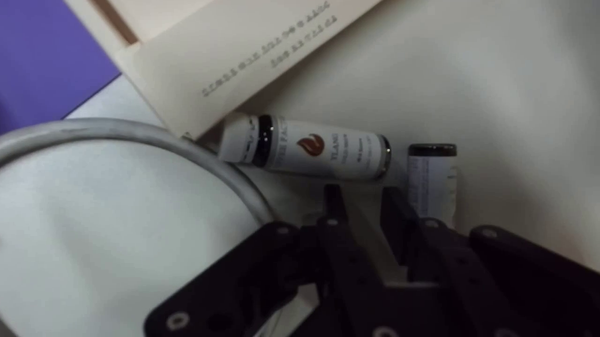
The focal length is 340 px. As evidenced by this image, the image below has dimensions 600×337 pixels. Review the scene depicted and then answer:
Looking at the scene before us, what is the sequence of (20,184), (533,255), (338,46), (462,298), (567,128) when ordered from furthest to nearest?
(567,128)
(338,46)
(20,184)
(533,255)
(462,298)

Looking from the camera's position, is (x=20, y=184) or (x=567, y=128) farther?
(x=567, y=128)

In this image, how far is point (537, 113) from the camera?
22.6 cm

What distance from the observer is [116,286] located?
148 mm

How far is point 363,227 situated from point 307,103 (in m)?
0.074

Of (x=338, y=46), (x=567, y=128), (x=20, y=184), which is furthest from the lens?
(x=567, y=128)

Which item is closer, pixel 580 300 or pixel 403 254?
pixel 580 300

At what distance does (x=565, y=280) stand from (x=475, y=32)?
15.7cm

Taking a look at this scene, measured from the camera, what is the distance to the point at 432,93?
7.73 inches

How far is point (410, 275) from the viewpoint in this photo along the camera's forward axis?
135mm

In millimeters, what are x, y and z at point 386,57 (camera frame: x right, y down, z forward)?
(45, -60, 184)

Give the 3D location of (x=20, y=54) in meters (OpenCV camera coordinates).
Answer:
(-0.106, -0.044, 0.130)

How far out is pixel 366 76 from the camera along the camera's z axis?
181mm

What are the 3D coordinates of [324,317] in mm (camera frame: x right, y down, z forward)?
(5, 36, 85)

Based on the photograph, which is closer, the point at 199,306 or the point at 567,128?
the point at 199,306

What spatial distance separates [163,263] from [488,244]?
13.1 centimetres

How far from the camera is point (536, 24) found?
0.718ft

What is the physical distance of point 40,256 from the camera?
13.7cm

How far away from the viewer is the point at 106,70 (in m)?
0.140

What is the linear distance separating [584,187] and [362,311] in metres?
0.256

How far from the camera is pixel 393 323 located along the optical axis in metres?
0.073

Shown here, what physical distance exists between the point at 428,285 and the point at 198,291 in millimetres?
63

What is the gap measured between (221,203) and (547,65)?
224 millimetres
